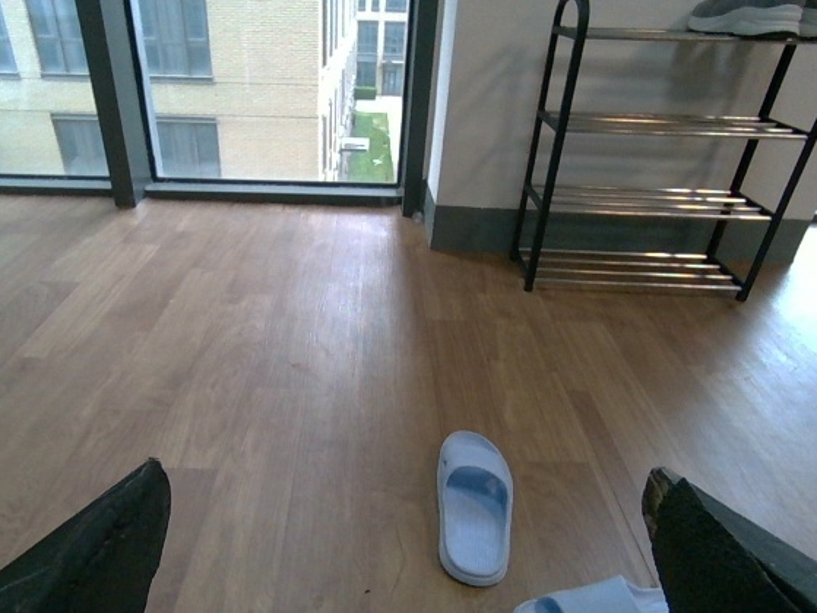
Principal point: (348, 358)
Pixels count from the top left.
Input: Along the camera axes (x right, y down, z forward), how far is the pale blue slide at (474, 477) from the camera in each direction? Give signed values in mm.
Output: (160, 152, 739)
